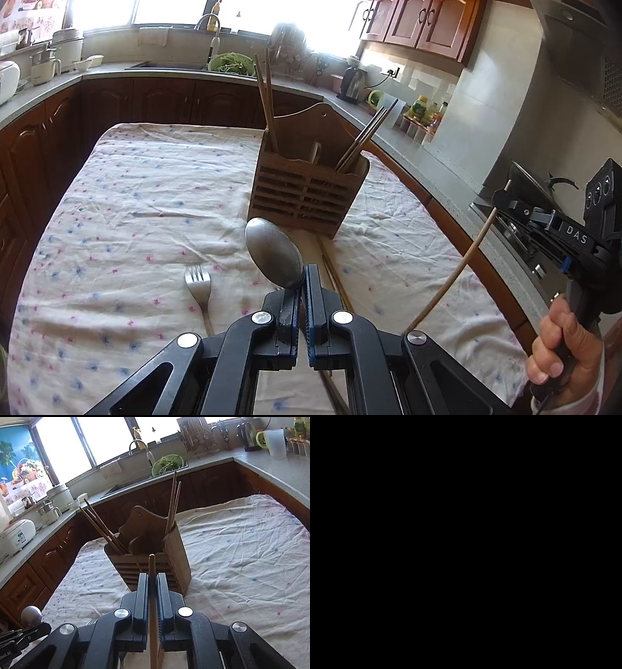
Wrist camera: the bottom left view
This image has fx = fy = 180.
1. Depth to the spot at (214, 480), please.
The depth is 119.8 centimetres.
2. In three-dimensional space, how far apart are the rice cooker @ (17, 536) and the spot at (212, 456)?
171.8 centimetres
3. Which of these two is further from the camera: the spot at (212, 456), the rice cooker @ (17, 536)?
Looks like the spot at (212, 456).
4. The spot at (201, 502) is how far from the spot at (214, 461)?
Looks like 33.0 centimetres.
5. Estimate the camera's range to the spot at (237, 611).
It's roughly 27.2 centimetres from the lens.
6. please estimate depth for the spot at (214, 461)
Its depth is about 112.0 centimetres.
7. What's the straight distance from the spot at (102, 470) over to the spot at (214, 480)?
It's about 124.3 centimetres.
